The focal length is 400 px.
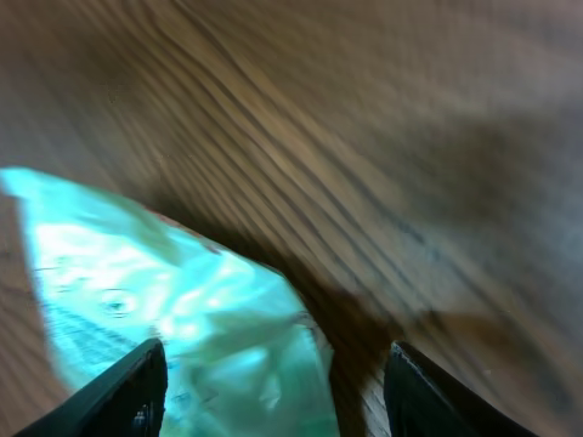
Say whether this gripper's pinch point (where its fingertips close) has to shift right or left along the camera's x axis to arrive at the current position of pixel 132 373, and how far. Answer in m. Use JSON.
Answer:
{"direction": "left", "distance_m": 0.026}

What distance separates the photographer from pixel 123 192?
177 mm

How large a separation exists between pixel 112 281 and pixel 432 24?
124 millimetres

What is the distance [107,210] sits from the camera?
0.115 m

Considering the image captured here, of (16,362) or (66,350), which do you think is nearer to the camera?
(66,350)

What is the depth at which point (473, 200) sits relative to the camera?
0.116 m

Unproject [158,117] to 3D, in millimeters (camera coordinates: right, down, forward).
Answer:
(-58, -44, 169)

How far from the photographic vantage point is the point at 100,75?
18.6 cm

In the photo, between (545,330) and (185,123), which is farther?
(185,123)

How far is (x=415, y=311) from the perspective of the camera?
12.2 cm

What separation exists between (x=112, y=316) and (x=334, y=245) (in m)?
0.073

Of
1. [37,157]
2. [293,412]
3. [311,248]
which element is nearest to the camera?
[293,412]

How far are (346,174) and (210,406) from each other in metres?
0.081

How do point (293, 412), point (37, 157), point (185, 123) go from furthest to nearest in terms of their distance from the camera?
point (37, 157) → point (185, 123) → point (293, 412)

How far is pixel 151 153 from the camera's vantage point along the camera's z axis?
17.0cm

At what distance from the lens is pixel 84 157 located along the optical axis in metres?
0.190

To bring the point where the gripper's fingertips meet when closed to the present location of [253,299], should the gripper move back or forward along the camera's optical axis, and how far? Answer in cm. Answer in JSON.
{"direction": "forward", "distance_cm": 1.8}

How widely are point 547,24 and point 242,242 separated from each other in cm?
11.5

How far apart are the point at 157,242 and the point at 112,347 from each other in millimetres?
35

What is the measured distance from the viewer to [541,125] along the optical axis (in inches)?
4.29

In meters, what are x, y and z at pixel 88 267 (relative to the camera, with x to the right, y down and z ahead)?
(-0.060, 0.014, 0.112)

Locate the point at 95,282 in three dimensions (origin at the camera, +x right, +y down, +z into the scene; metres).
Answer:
(-0.058, 0.019, 0.113)

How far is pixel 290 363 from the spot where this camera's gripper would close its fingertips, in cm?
1.2

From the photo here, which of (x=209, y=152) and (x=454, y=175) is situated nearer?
(x=454, y=175)

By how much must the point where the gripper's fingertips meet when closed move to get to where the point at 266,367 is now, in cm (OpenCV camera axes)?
(-0.2, 0.5, 1.0)

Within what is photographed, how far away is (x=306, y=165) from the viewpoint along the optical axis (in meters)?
0.138

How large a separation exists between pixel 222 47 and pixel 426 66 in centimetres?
7.9
